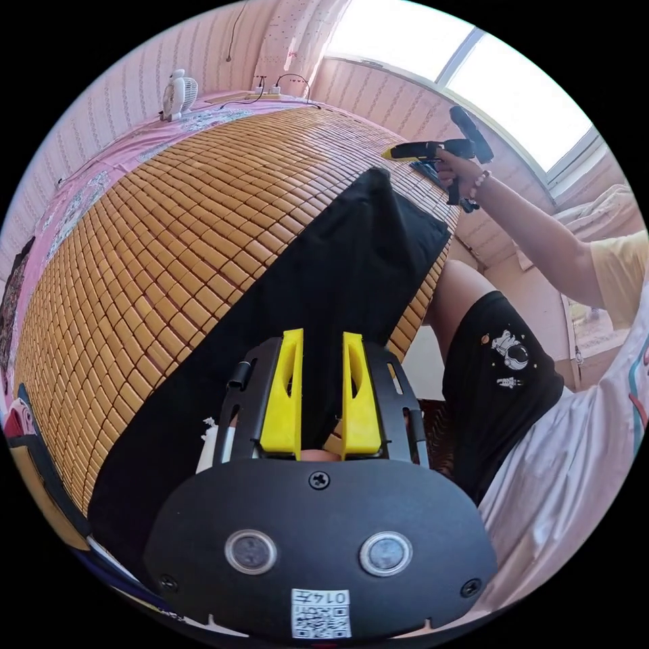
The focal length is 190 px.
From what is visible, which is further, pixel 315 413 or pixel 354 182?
pixel 354 182

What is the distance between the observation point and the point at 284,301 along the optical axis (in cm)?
25.2

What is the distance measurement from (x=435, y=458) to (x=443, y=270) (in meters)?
0.42

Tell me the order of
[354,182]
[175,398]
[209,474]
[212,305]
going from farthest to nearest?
[354,182] > [212,305] > [175,398] > [209,474]

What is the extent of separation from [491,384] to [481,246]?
1.78m

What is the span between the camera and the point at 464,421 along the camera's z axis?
256mm

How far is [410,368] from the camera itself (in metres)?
1.01

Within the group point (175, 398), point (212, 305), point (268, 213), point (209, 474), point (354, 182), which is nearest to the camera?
point (209, 474)

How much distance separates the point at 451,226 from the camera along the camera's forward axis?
42.1 centimetres

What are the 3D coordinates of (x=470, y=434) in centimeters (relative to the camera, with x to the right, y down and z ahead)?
(23.8, 17.0, 23.2)

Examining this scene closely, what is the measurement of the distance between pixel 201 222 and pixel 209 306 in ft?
0.57

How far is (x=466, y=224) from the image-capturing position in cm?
121.8

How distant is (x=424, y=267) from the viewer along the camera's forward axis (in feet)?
1.11

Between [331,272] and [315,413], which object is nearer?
[315,413]

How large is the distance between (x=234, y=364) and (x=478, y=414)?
370 millimetres

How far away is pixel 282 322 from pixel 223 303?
88 millimetres

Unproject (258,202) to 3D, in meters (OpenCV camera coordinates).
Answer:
(-0.126, -0.241, 0.296)

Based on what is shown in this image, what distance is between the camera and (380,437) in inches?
2.50

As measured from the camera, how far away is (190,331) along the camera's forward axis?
0.22 metres

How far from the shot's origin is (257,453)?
0.187 feet

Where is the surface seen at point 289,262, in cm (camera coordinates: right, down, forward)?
(-5.5, -10.3, 27.2)

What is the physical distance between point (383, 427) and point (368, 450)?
0.42 inches

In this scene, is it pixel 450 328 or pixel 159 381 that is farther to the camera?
pixel 450 328
